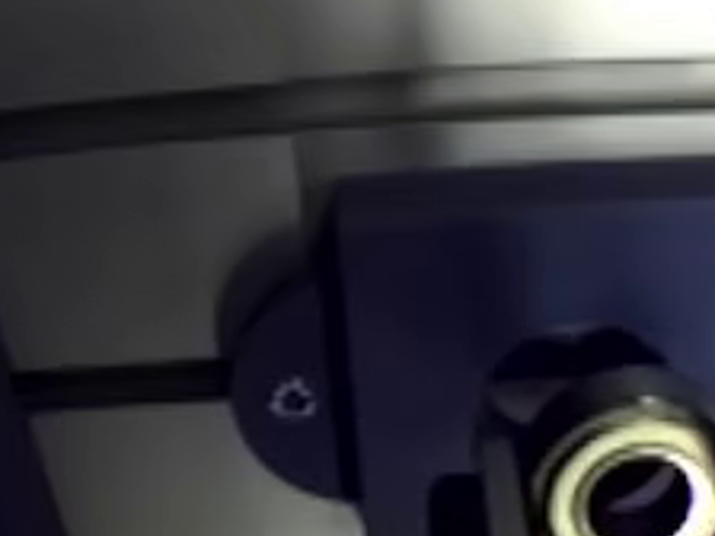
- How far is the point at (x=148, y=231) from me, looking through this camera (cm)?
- 21.6 cm.
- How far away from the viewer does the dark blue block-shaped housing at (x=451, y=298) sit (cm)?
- 19.3 cm.
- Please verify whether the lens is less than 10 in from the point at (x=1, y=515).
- Yes.
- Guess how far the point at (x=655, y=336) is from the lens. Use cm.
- 19.5 cm.
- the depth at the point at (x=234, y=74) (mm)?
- 206 mm.
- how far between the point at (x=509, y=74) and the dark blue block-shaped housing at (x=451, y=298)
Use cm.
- 4.2 cm.
